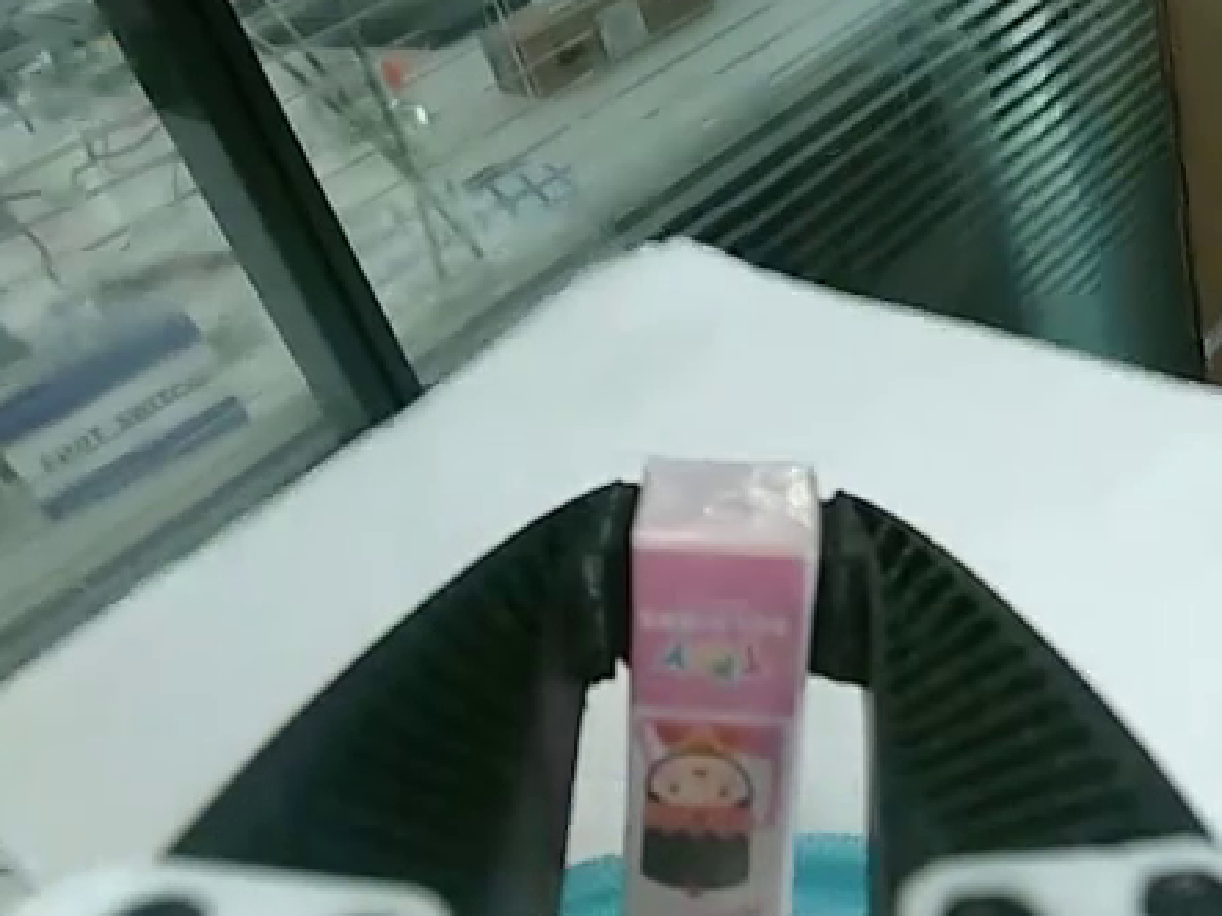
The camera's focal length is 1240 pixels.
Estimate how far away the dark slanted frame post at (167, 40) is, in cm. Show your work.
Real span ≈ 5.6 cm
Edge pixels: (130, 61), (229, 7)
Apparent span = √((229 − 130)² + (61 − 7)²) = 113 px
Depth = focal length × real span / apparent span = 1240 × 5.6 / 113 = 61.5 cm
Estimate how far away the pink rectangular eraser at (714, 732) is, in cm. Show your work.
Real span ≈ 1.7 cm
Edge pixels: (629, 729), (797, 735)
Apparent span = √((797 − 629)² + (735 − 729)²) = 168 px
Depth = focal length × real span / apparent span = 1240 × 1.7 / 168 = 12.5 cm
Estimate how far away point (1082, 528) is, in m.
0.476
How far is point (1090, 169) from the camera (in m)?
1.171
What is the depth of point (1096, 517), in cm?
47.8
